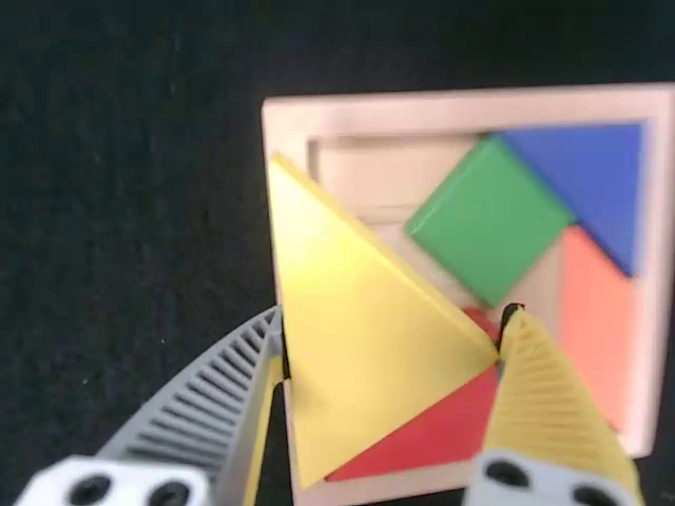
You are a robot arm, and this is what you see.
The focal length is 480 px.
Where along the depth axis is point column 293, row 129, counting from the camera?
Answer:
Around 12.1 cm.
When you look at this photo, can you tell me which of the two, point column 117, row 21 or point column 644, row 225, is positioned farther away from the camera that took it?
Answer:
I think point column 644, row 225.
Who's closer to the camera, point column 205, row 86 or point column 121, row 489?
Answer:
Closer: point column 121, row 489
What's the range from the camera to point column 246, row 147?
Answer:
Roughly 12.6 cm.
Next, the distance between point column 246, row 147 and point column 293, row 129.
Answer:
I get 1.4 cm.
